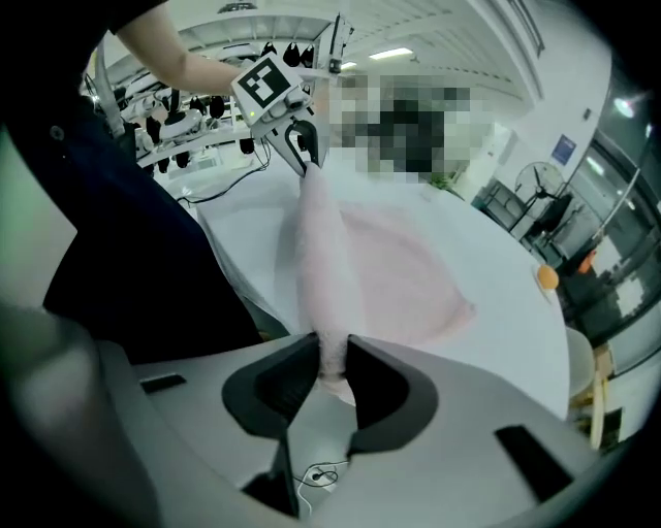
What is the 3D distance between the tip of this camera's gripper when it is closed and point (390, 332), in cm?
10.6

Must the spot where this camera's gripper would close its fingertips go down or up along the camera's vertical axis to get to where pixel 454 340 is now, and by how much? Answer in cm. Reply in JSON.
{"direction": "down", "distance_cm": 5.7}

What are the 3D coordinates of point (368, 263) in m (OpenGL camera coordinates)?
(0.054, -0.003, -0.233)

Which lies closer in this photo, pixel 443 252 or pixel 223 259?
pixel 223 259

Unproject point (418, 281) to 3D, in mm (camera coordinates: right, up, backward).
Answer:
(134, -31, -224)

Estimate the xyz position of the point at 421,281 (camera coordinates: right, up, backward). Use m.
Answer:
(0.140, -0.031, -0.224)

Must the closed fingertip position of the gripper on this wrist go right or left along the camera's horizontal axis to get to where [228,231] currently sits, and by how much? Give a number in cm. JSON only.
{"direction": "left", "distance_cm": 17.9}

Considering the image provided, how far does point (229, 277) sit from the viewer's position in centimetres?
23.5

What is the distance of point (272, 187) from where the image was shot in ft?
1.145

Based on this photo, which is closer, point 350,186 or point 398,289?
point 398,289

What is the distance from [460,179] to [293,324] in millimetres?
3556

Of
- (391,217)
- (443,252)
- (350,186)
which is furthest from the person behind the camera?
(350,186)

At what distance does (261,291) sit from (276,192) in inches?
9.91

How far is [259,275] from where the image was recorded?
20.2 centimetres

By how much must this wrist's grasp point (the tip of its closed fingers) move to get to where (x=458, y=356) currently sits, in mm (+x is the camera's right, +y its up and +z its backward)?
(173, -74, -47)

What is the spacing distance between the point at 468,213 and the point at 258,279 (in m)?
0.625

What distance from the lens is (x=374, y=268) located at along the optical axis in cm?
22.9

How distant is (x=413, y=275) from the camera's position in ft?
0.750

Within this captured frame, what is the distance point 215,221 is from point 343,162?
0.463 m

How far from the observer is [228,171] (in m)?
1.154

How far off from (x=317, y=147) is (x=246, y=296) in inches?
10.50

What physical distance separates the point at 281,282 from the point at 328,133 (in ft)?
0.824

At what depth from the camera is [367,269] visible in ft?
0.740

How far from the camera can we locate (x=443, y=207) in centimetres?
39.9

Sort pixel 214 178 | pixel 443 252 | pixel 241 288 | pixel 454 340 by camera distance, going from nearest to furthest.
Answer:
pixel 454 340, pixel 241 288, pixel 443 252, pixel 214 178

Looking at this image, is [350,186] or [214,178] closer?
[350,186]

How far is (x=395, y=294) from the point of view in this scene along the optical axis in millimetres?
205
